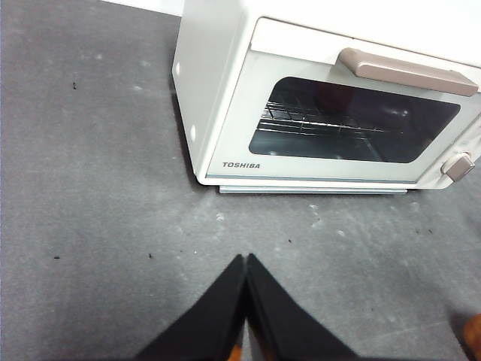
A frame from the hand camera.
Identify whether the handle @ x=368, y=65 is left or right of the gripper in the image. right
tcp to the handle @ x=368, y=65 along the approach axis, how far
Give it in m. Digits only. 0.163
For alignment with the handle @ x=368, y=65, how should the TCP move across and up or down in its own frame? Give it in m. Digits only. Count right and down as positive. 0.090, -0.062
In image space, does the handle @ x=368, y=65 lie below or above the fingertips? above
